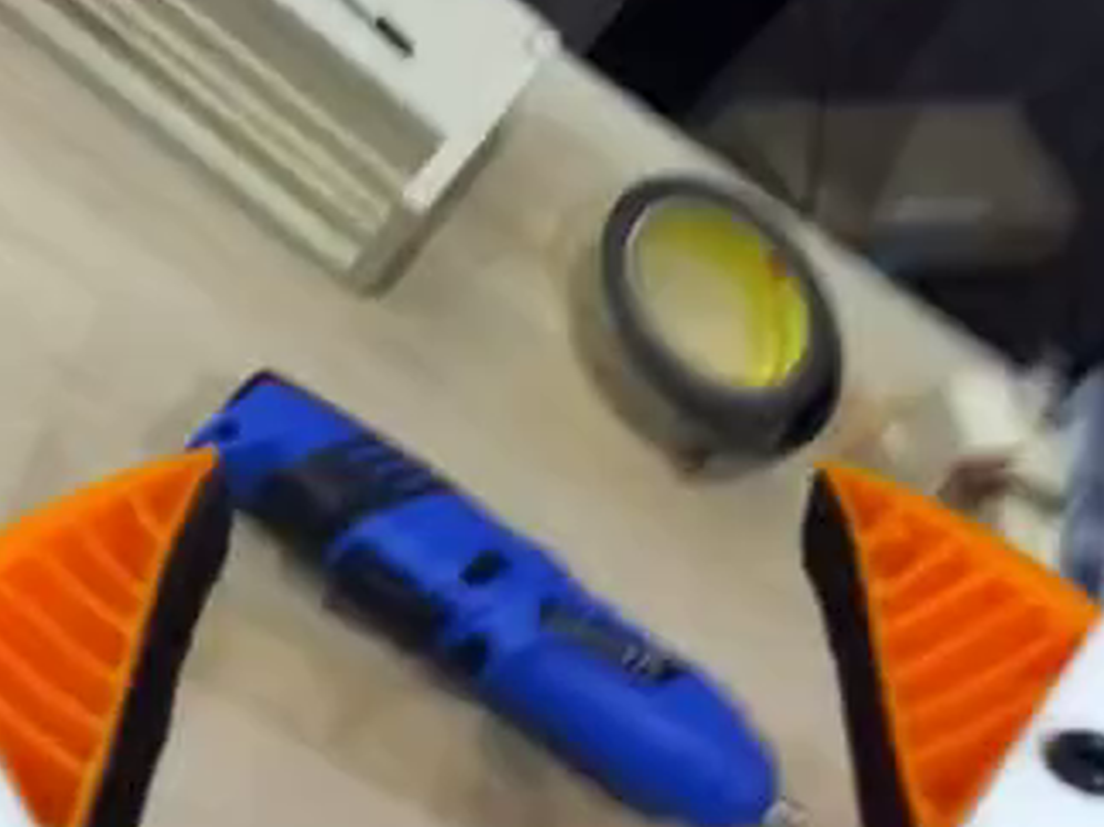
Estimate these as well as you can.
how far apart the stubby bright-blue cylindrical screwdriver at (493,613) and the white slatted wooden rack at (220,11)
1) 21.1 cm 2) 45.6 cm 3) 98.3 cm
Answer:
1
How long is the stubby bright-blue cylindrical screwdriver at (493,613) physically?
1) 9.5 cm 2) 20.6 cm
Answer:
2
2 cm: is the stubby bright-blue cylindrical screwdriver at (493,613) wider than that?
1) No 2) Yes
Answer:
2
